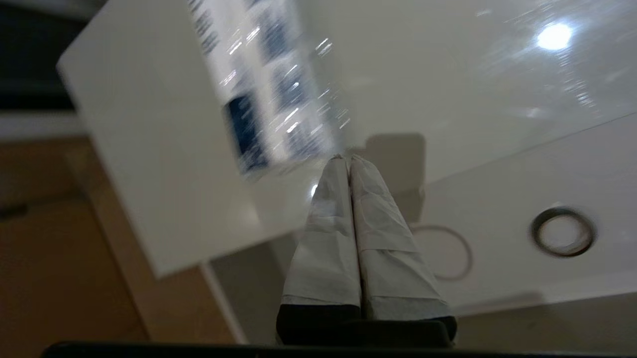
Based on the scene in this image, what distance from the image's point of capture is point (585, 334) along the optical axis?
0.41 m
